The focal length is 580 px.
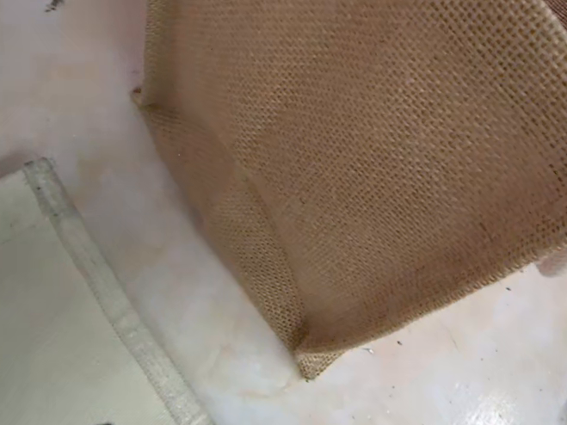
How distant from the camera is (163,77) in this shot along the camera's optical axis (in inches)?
12.10

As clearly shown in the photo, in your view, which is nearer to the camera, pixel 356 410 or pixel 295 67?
pixel 295 67

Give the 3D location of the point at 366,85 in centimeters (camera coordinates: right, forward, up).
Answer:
(2.7, 17.5, 3.7)

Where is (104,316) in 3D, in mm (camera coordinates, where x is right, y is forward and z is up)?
(-78, 297, -42)

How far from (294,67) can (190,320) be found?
0.166m

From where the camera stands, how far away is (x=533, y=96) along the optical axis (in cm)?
12.8

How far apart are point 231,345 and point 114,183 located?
10.3 cm

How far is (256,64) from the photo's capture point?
0.220 m

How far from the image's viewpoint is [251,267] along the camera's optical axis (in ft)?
1.045

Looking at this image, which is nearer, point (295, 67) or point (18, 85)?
point (295, 67)

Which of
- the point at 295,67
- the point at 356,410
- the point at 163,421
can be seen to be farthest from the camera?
the point at 356,410

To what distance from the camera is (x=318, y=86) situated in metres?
0.196

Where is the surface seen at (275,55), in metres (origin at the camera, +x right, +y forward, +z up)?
(-0.001, 0.208, 0.054)

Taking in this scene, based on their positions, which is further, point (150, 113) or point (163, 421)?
point (150, 113)

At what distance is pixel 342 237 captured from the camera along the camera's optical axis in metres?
0.229

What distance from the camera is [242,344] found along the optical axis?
32.8 cm

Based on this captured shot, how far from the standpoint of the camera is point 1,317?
28.5cm

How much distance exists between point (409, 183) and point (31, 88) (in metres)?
0.247

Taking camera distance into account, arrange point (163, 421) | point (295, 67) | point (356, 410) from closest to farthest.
point (295, 67) → point (163, 421) → point (356, 410)

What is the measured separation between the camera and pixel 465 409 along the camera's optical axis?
0.345m

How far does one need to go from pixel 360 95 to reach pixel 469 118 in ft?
0.138

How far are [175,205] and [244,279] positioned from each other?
5.6cm
